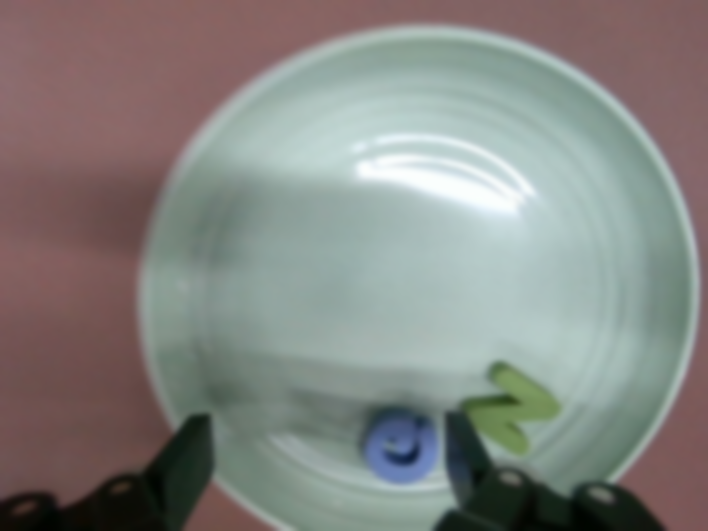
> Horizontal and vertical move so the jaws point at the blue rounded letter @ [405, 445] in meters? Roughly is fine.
Relative to where the gripper currently aims, the blue rounded letter @ [405, 445] lies 0.03 m right and 0.01 m down.
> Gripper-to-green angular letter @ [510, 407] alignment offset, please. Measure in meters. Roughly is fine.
Getting the TCP in line with the green angular letter @ [510, 407] takes 0.07 m right and 0.00 m up.
